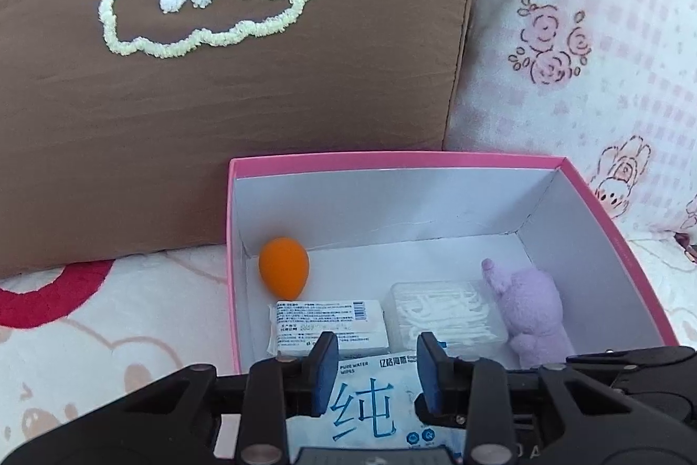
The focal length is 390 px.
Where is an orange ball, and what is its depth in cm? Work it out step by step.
Pixel: (284, 260)
Edges: (283, 237), (283, 299)
Span in the image = 299 - 237 = 62 px
True span: about 4.8 cm
Distance = focal length * true span / span in the image = 390 * 4.8 / 62 = 30.2 cm
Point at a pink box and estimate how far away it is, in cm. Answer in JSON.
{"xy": [377, 220], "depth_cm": 32.9}
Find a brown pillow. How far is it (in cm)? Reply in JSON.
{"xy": [85, 152], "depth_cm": 21.4}
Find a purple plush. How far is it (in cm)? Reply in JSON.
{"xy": [528, 301], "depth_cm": 29.5}
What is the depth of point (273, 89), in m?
0.232
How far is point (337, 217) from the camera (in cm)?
31.4
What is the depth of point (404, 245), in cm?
36.5
